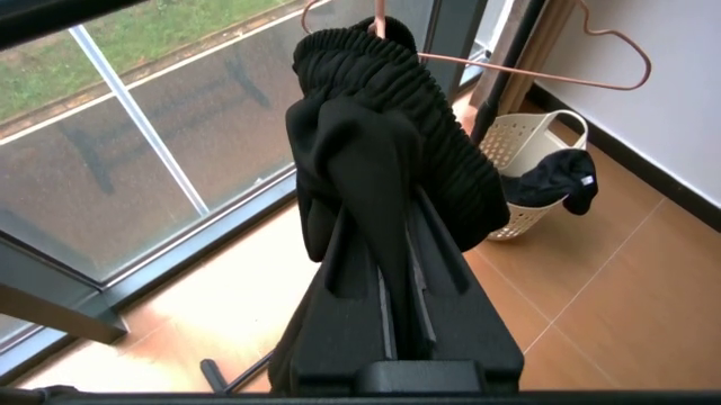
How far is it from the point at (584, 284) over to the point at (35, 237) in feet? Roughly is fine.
6 feet
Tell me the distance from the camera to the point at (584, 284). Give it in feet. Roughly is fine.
4 feet
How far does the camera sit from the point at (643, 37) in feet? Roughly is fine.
4 feet
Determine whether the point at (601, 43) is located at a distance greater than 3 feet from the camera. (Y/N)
Y
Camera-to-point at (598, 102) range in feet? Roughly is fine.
5 feet
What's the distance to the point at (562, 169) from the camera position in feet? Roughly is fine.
4 feet
